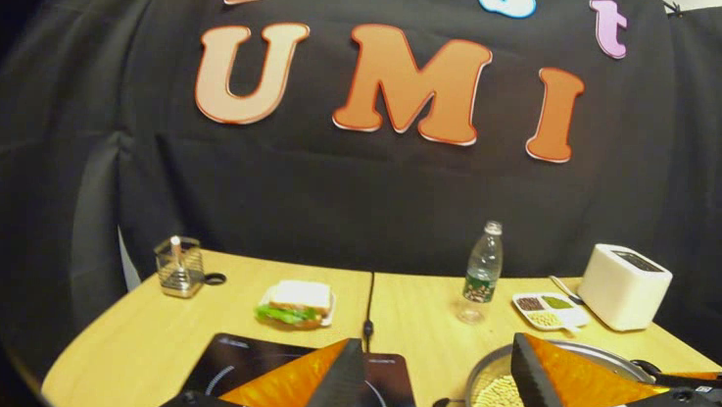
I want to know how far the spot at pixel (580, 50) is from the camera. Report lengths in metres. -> 0.670 m
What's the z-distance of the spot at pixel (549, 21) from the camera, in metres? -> 0.650 m
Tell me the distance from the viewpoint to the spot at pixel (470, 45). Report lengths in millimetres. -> 678 mm
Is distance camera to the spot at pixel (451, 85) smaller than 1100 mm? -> yes
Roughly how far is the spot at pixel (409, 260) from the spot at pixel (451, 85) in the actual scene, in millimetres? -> 534 mm
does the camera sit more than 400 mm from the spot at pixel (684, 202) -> yes
